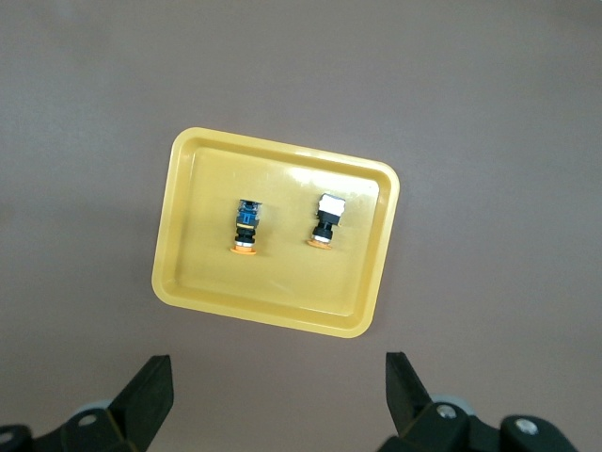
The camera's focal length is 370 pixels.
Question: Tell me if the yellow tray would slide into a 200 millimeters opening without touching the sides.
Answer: Nope

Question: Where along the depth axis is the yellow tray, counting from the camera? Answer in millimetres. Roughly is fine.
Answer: 562 millimeters

